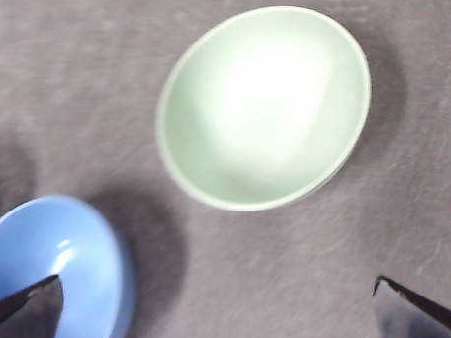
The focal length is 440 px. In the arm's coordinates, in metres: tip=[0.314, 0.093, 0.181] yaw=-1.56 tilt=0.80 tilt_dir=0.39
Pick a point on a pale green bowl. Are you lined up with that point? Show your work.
Pale green bowl: at (264, 106)
Where the gripper would land, going straight down: (312, 329)
Gap right in the image ≈ -0.023 m
Gap up in the image ≈ 0.159 m
Image right, in the arm's axes = (cos(yaw), sin(yaw)) = (cos(-1.56), sin(-1.56)) = (0.011, -1.000)
Image up, in the arm's axes = (-sin(yaw), cos(yaw)) = (1.000, 0.011)
Move = gap right × image right + gap up × image up = -0.023 × (0.011, -1.000) + 0.159 × (1.000, 0.011) = (0.159, 0.025) m
Target = tip + move = (0.314, 0.093) + (0.159, 0.025) = (0.473, 0.118) m
Length of the move = √(0.159² + 0.025²) = 0.161 m
Lined up (within 0.02 m)? 0.161 ≥ 0.02, so no
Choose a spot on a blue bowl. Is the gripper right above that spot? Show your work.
Blue bowl: at (85, 305)
Where the gripper would land, going straight down: (312, 329)
Gap right in the image ≈ -0.175 m
Gap up in the image ≈ 0.020 m
Image right, in the arm's axes = (cos(yaw), sin(yaw)) = (cos(-1.56), sin(-1.56)) = (0.011, -1.000)
Image up, in the arm's axes = (-sin(yaw), cos(yaw)) = (1.000, 0.011)
Move = gap right × image right + gap up × image up = -0.175 × (0.011, -1.000) + 0.020 × (1.000, 0.011) = (0.018, 0.175) m
Target = tip + move = (0.314, 0.093) + (0.018, 0.175) = (0.332, 0.268) m
Length of the move = √(0.018² + 0.175²) = 0.176 m
Lined up (within 0.02 m)? 0.176 ≥ 0.02, so no
